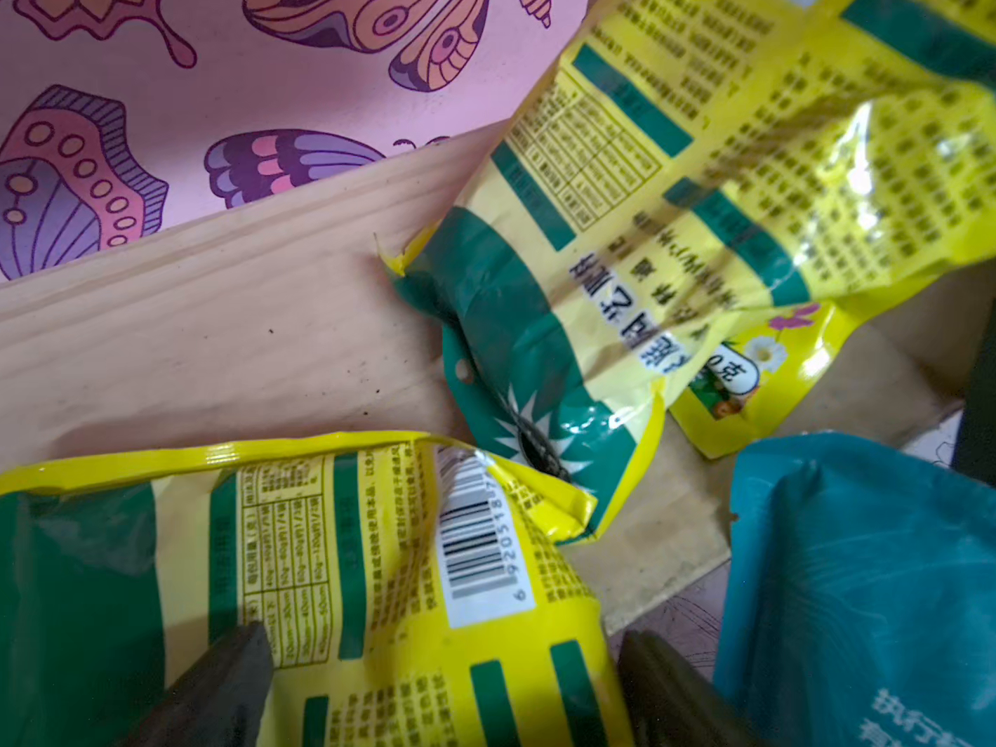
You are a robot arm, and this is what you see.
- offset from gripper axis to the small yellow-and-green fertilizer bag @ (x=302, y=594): Left: 0.029 m; up: 0.008 m.
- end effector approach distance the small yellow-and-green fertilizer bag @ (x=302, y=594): 0.007 m.
